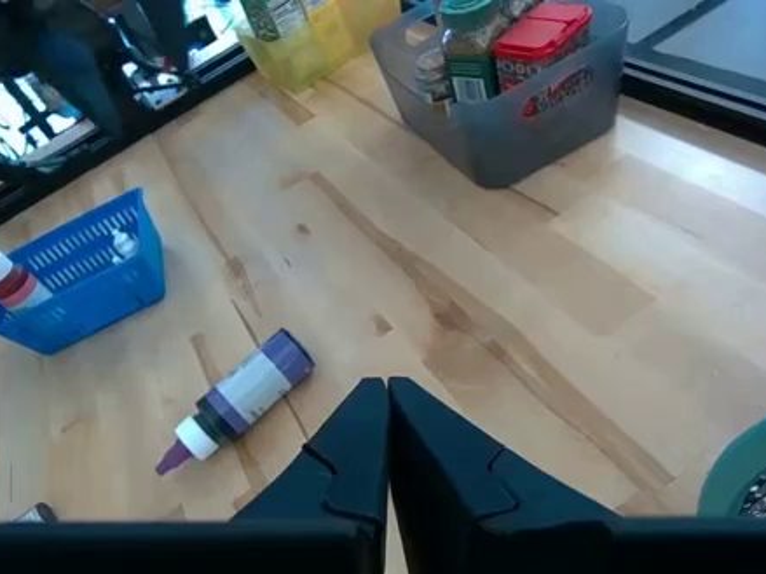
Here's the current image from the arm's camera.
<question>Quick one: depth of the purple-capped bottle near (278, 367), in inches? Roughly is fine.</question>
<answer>14</answer>
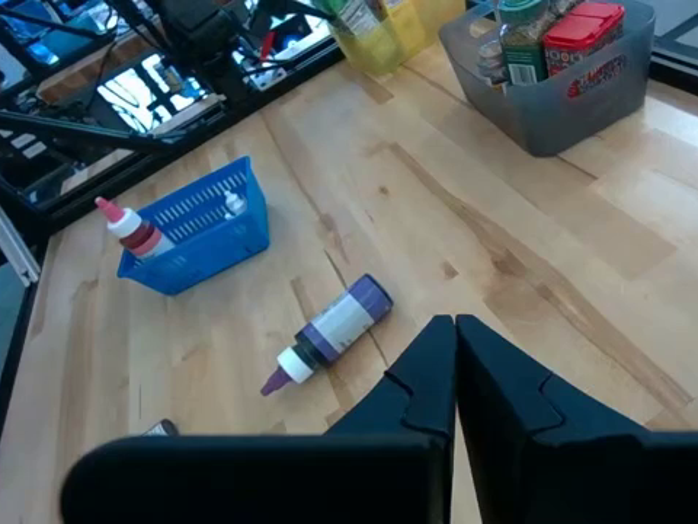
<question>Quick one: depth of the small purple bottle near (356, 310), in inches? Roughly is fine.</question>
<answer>14</answer>
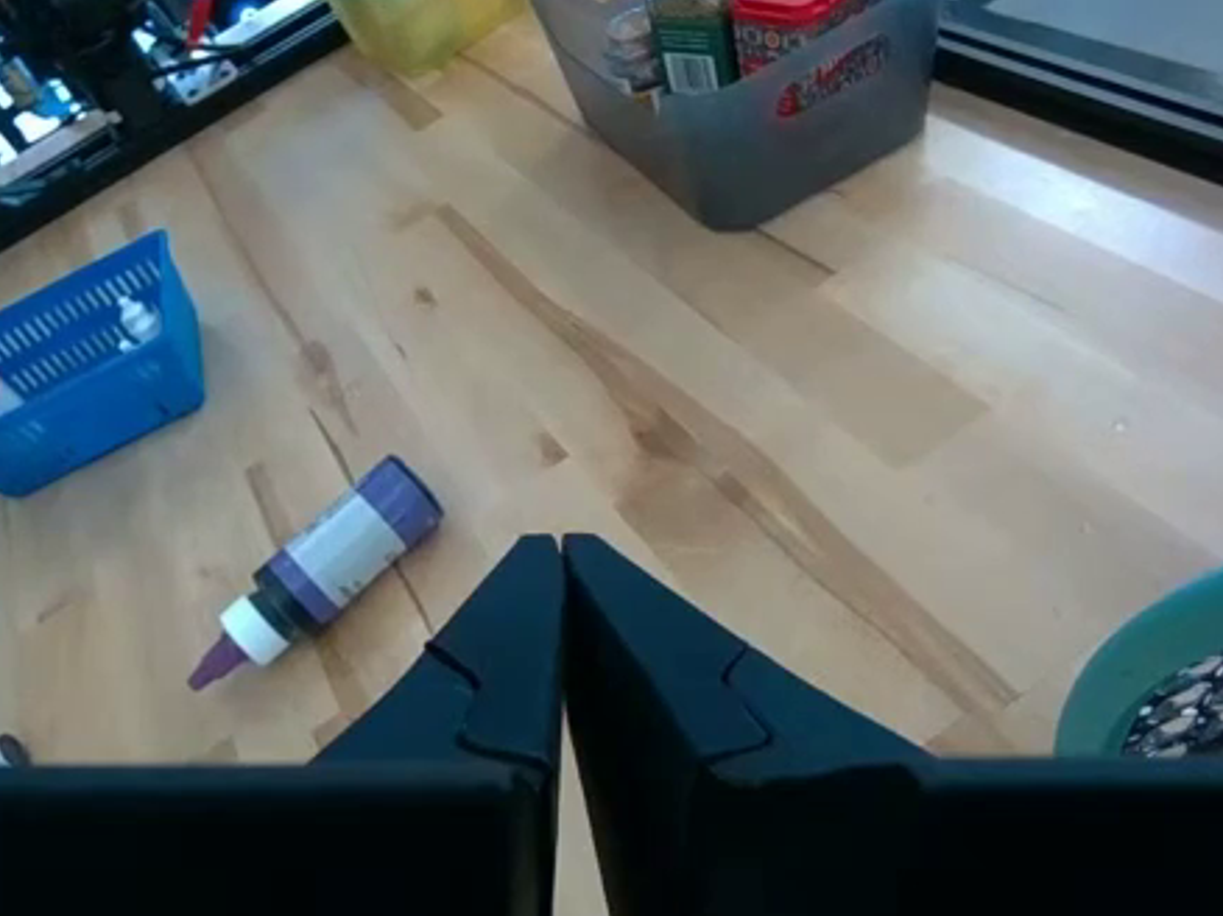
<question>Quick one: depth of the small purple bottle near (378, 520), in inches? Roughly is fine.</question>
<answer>14</answer>
